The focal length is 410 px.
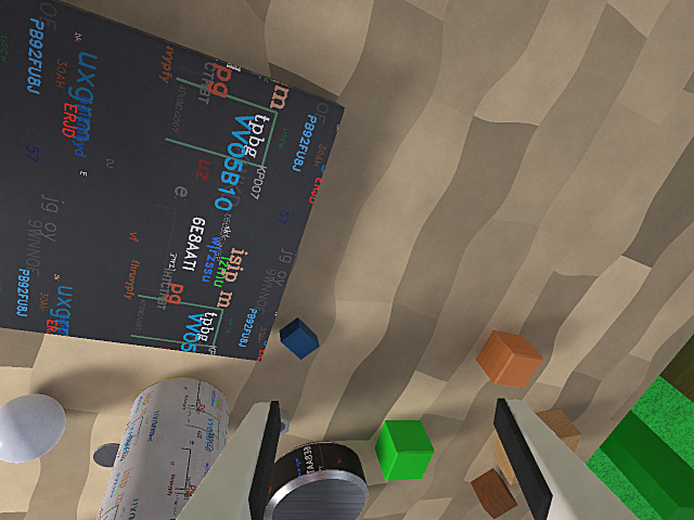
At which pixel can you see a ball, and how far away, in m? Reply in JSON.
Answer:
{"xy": [29, 427], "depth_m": 0.242}

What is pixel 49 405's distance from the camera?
0.839 feet

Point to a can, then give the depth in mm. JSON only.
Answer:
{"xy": [166, 450], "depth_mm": 232}

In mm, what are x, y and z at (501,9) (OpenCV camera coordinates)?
(84, -137, 223)

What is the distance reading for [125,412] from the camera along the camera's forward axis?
29.2cm

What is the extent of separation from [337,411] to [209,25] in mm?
282

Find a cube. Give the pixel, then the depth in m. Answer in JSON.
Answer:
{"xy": [403, 450], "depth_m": 0.329}

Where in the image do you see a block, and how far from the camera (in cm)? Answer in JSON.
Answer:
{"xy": [298, 338], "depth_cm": 28.0}

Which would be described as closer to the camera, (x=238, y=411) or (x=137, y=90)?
(x=137, y=90)

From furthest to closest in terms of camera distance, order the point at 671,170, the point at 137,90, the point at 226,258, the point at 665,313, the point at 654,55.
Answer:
the point at 665,313
the point at 671,170
the point at 654,55
the point at 226,258
the point at 137,90

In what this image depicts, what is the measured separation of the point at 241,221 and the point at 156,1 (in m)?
0.108

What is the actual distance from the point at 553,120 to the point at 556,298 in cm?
14.5

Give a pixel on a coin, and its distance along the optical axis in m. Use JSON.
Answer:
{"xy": [106, 454], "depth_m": 0.303}

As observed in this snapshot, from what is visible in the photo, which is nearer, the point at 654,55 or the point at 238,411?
the point at 654,55

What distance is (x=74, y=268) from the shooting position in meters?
0.213

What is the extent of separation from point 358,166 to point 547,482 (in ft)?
0.628

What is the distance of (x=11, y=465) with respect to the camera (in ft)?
0.956

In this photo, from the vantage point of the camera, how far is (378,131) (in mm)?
240

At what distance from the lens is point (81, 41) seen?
0.171 m

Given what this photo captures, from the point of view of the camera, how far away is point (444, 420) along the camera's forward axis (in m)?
0.372

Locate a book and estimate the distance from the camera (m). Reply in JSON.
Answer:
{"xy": [148, 184], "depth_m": 0.203}

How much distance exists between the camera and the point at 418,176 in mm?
258

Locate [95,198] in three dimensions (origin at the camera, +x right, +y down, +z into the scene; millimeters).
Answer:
(-123, -30, 200)
